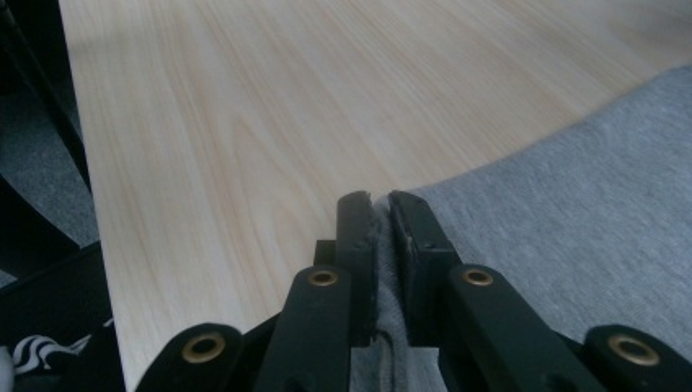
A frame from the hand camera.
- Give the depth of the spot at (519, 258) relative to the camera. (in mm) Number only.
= 94
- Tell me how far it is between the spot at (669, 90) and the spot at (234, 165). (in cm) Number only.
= 17.1
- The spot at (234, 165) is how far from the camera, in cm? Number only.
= 14.9
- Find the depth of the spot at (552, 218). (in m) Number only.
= 0.098
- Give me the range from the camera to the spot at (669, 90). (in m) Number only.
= 0.131
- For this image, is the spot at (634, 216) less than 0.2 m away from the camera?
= yes
